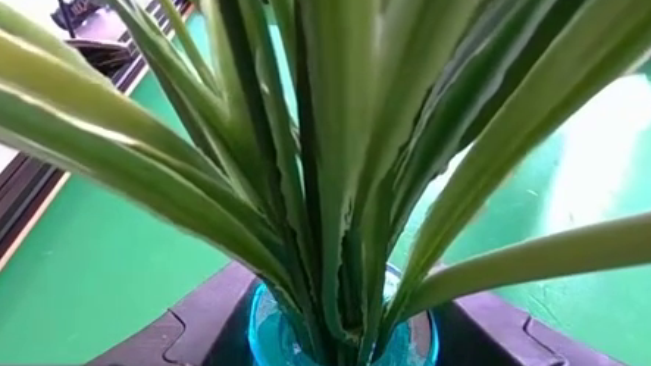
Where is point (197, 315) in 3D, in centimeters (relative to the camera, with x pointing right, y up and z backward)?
(-1.9, -2.0, -7.0)

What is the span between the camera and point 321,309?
0.08 m

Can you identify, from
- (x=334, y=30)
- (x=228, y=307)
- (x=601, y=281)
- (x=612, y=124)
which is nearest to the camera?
(x=334, y=30)

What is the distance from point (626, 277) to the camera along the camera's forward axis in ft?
0.80

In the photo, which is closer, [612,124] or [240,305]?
[240,305]

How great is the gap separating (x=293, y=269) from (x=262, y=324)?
0.069 feet

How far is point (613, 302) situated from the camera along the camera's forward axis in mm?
232

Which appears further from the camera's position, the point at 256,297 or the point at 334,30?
the point at 256,297

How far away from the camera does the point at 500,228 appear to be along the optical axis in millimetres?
261

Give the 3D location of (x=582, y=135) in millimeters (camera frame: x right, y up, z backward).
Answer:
(164, 30, -314)

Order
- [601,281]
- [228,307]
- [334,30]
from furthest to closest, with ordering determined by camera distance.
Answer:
[601,281] → [228,307] → [334,30]

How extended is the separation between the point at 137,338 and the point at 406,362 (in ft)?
0.15

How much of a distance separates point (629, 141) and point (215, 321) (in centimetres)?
32.5

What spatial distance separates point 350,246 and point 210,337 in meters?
0.02

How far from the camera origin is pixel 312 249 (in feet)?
0.24

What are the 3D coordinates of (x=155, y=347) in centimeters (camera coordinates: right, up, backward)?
(-2.2, -2.1, -6.0)

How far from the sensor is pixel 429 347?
8.7 cm

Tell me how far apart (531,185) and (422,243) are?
23.4cm

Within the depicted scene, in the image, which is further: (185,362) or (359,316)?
(359,316)

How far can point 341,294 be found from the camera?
0.255 ft

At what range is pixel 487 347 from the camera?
0.227ft

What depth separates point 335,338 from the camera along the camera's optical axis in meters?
0.08
